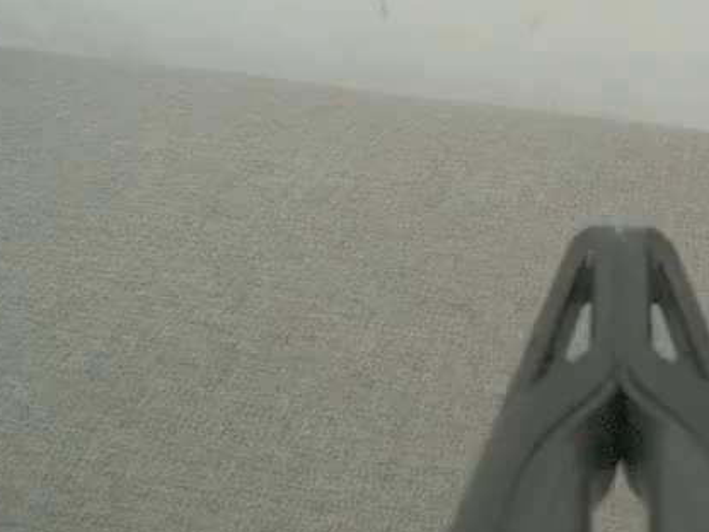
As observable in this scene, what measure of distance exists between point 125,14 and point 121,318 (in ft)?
1.317

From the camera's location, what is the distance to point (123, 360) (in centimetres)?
31.7

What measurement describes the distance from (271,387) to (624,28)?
34.8 centimetres

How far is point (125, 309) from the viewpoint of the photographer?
1.103 ft

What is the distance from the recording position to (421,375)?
0.965 feet

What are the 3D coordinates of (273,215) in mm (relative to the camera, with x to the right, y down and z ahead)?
(-32, -21, 375)

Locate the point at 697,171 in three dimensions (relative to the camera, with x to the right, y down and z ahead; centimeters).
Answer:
(16.0, -4.2, 38.2)

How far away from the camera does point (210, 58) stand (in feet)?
2.192

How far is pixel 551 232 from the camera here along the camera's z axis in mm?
348

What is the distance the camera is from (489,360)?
29.5 cm

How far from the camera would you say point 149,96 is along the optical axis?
1.585 ft

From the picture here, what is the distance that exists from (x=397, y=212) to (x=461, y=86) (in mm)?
255

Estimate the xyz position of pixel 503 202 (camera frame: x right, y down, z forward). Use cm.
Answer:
(6.2, -2.6, 36.8)

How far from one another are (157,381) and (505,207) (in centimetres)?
14.8

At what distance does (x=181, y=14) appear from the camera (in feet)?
2.134

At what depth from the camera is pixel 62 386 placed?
31.1 cm
